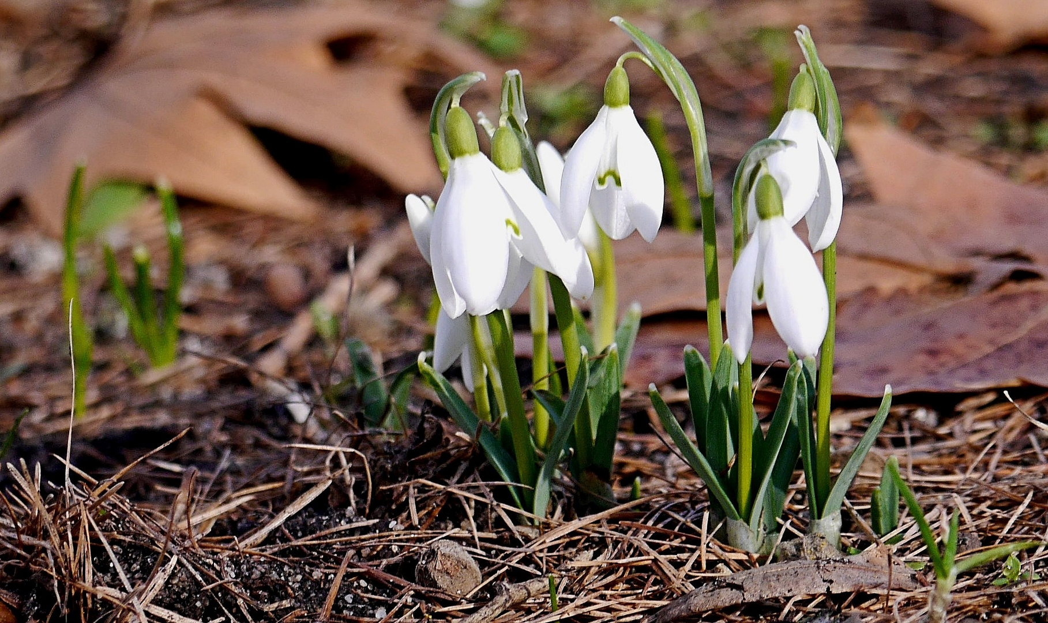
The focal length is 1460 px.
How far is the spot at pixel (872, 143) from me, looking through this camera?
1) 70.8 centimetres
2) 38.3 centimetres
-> 2)
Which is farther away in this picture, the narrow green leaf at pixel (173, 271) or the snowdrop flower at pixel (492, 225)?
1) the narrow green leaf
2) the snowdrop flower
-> 1)
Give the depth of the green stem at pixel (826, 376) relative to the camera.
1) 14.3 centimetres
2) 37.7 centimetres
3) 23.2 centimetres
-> 3)
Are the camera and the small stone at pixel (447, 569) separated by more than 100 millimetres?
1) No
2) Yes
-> 2)
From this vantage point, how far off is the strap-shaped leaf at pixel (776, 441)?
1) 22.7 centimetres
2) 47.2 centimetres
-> 1)
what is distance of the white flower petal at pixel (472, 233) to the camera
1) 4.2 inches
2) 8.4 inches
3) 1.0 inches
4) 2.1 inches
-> 2)
